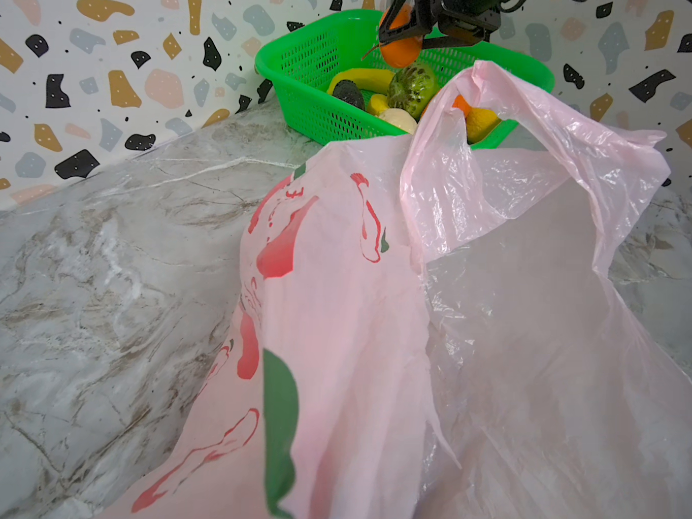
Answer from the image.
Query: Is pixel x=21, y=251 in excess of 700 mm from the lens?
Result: no
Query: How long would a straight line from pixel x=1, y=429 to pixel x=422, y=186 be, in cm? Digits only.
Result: 39.9
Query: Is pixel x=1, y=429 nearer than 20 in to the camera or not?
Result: yes
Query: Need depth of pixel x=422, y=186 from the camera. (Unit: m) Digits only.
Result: 0.220
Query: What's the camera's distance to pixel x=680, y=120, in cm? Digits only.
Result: 52.6
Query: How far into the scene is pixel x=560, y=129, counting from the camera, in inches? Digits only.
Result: 8.0
